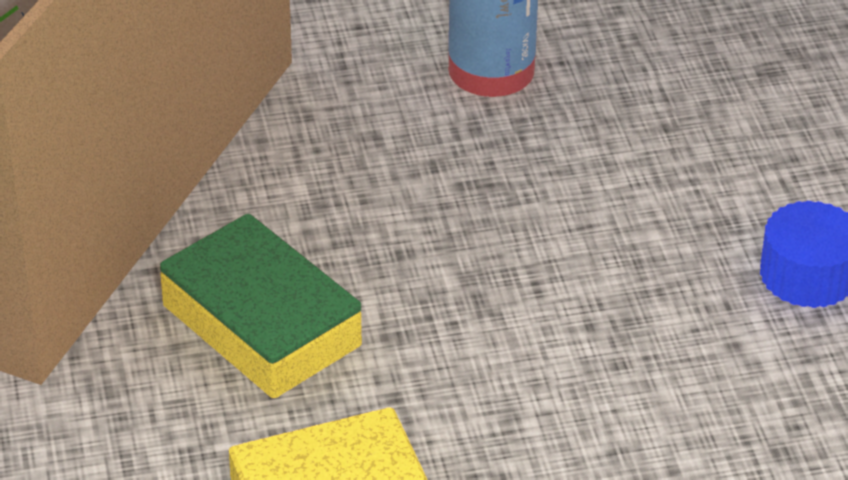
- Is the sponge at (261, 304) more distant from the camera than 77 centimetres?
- yes
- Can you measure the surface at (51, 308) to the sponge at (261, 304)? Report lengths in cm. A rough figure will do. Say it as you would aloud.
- eleven centimetres
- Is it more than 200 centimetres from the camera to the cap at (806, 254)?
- no
